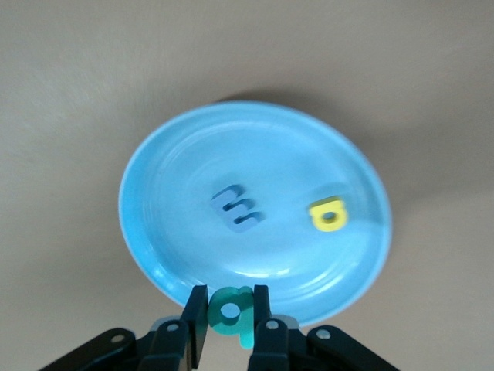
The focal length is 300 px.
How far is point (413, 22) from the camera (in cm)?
16.5
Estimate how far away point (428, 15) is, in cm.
16.2
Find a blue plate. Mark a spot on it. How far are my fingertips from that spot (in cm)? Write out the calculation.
Where the fingertips would meet: at (230, 302), depth ≈ 16.4 cm
Blue plate: at (221, 188), depth ≈ 22.8 cm
Forward = object depth − fingertip depth = 22.8 − 16.4 = 6.4 cm
Right of the fingertips ≈ -1.1 cm
Down from the fingertips ≈ -6.2 cm
Distance = √(forward² + right² + down²) = √(6.4² + (-1.1)² + (-6.2)²) = 9.0 cm
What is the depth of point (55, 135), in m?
0.233
